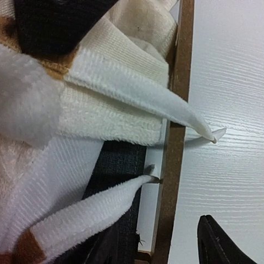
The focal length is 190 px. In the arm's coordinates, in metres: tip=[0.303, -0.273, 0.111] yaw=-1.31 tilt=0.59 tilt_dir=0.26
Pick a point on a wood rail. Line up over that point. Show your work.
Wood rail: pixel (176, 165)
Spot straight below the gripper: (159, 225)
Error right in the picture ≈ 0.009 m
Error up in the picture ≈ 0.034 m
Picture right, in the arm's axes = (cos(yaw), sin(yaw)) = (cos(-1.31), sin(-1.31)) = (0.258, -0.966)
Picture up, in the arm's axes = (-sin(yaw), cos(yaw)) = (0.966, 0.258)
Move = error right × picture right + error up × picture up = 0.009 × (0.258, -0.966) + 0.034 × (0.966, 0.258) = (0.035, 0.000) m
Goal = tip + move = (0.303, -0.273) + (0.035, 0.000) = (0.338, -0.273) m
Length of the move = √(0.035² + 0.000²) = 0.035 m
Lined up to begin with (within 0.02 m)? 0.035 ≥ 0.02, so no
